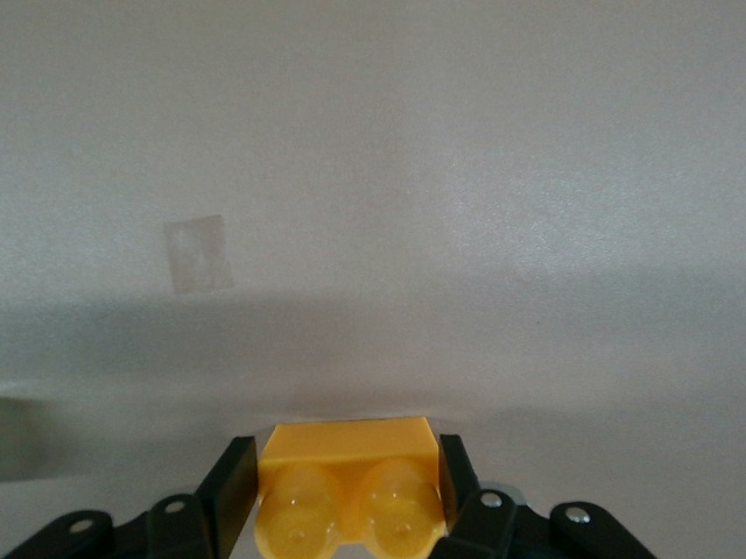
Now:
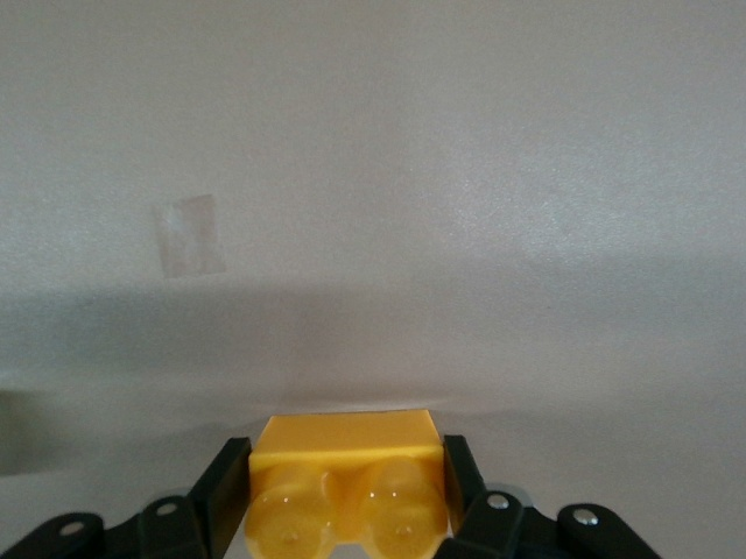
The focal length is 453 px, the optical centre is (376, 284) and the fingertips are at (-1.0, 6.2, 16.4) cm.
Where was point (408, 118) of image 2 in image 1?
[405, 144]
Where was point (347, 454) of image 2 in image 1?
[350, 458]
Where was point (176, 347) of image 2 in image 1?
[185, 359]
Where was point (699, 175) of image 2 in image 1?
[680, 198]
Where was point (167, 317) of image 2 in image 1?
[176, 330]
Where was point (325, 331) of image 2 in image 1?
[327, 343]
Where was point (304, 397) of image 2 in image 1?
[308, 406]
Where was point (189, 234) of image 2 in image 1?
[198, 252]
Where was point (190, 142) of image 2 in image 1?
[200, 166]
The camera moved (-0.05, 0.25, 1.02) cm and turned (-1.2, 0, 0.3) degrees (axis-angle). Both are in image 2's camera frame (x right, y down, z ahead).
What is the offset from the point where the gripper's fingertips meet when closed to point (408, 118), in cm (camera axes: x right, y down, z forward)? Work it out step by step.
Match in image 1: (405, 144)
Lens distortion: small
Without the rotation = (405, 144) rotated by (1.2, 0, -0.3) degrees = (404, 133)
Parallax in y = 133 − 118 = 15 px
Pixels from centre = 133 − 284 = -151 px
Depth = (focal length × move down − pixels from centre × move ahead) / parallax = (453 × 0.25 − (-151) × 1.02) / 15 = (113.25 − (-154.02)) / 15 = 267.27 / 15 = 17.8 cm
Right of the camera = (x − centre x) × depth / focal length = (408 − 376) × 17.8 / 453 = 1.3 cm
Down from the camera = (y − centre y) × depth / focal length = (118 − 284) × 17.8 / 453 = -6.5 cm
From the fingertips = (right, down, depth) − fingertips = (1.3, -6.5, 17.8) − (-1.0, 6.2, 16.4) = (2.3, -12.7, 1.4) cm
Between the fingers? no
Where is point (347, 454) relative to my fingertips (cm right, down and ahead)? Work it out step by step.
Match in image 1: (350, 458)
Lens distortion: small
Without the rotation = (350, 458) rotated by (1.2, 0, -0.3) degrees = (351, 447)
Parallax in y = 447 − 454 = -7 px, too small to triangulate
Estimated depth ≈ 14.2 cm
Right of the camera = (x − centre x) × depth / focal length = (347 − 376) × 14.2 / 453 = -0.9 cm
Down from the camera = (y − centre y) × depth / focal length = (454 − 284) × 14.2 / 453 = 5.3 cm
From the fingertips = (right, down, depth) − fingertips = (-0.9, 5.3, 14.2) − (-1.0, 6.2, 16.4) = (0.1, -0.9, -2.2) cm
Between the fingers? maybe
